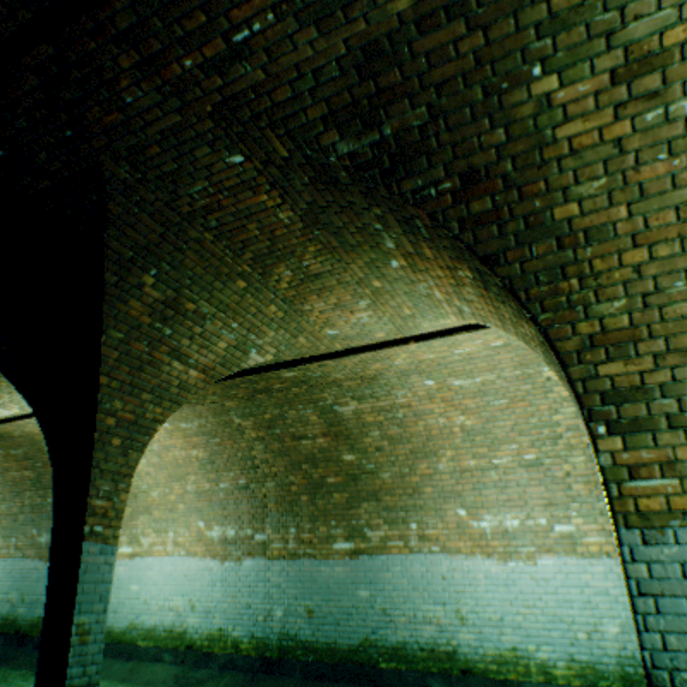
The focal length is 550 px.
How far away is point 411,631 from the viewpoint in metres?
8.26

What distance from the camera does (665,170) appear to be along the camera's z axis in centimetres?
344

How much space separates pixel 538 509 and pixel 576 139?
239 inches

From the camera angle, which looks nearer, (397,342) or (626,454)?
(626,454)

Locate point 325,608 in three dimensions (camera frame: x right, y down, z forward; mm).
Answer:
(-327, 4422, 8879)

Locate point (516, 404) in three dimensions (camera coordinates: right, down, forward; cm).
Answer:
(239, 89, 811)

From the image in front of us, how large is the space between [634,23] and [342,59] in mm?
1492

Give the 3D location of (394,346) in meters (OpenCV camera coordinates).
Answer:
(0.60, 0.05, 7.09)

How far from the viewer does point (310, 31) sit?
3.07 meters

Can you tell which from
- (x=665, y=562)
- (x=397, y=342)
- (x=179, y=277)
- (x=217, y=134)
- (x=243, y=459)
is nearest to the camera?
(x=665, y=562)

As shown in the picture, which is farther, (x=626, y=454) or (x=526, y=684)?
(x=526, y=684)

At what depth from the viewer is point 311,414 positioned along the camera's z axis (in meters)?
9.06

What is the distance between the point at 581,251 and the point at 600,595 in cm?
584

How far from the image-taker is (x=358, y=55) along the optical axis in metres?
3.31

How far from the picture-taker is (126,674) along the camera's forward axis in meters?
9.28

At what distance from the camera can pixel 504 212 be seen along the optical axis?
3740mm

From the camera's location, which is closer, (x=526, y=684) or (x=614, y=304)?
(x=614, y=304)

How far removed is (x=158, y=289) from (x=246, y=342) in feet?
4.92

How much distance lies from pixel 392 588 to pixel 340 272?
18.2ft

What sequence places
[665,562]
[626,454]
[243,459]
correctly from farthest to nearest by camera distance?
[243,459] > [626,454] > [665,562]

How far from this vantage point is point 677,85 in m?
3.26

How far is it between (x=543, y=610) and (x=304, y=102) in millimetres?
7319

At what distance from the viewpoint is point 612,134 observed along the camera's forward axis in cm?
343
